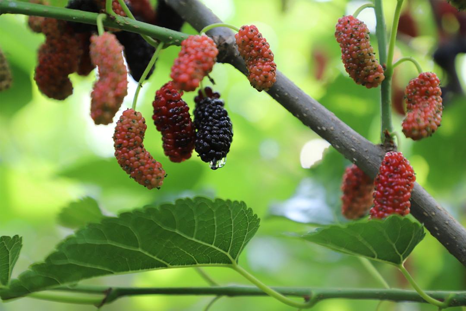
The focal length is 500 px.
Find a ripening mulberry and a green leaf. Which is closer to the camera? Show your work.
Ripening mulberry: pixel (107, 77), depth ≈ 14.5 cm
Green leaf: pixel (372, 238), depth ≈ 17.8 cm
Comparison: 14.5 < 17.8
Closer: ripening mulberry
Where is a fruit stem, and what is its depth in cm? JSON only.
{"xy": [146, 73], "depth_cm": 16.7}
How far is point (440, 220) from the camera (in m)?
0.182
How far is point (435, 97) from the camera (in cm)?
18.0
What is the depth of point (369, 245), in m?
0.181
